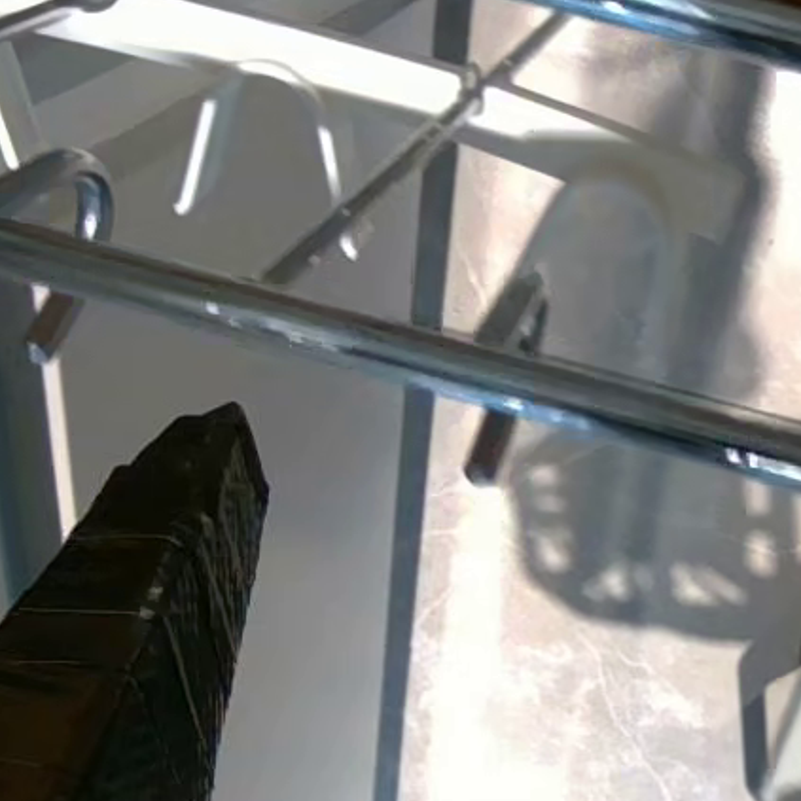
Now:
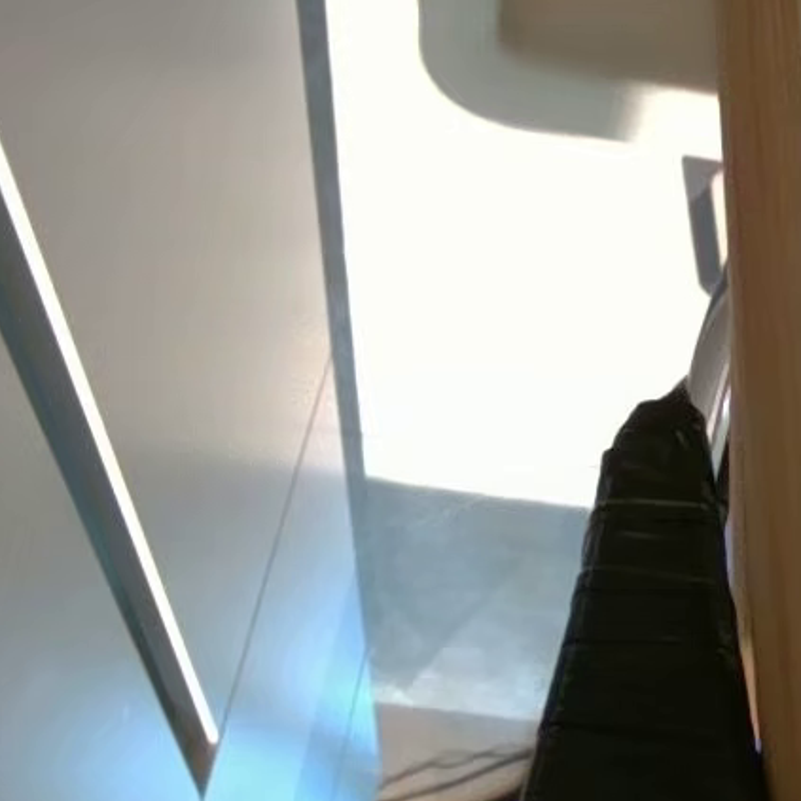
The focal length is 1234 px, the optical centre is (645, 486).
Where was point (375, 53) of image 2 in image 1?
[464, 540]
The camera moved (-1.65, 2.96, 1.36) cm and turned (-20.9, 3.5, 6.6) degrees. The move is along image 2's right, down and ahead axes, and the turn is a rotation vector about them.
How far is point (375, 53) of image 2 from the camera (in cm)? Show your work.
Same point in image 1: (464, 540)
Lens distortion: small
Without the rotation = (464, 540) rotated by (20.9, -3.5, -6.6) degrees = (355, 102)
Disparity in y = 102 - 53 = 49 px
Pixels from centre = 102 - 486 = -384 px
Depth = (focal length * move down - pixels from centre * move ahead) / disparity = (1234 * 2.96 - (-384) * 1.36) / 49 = (3652.64 - (-522.24)) / 49 = 4174.88 / 49 = 85.2 cm
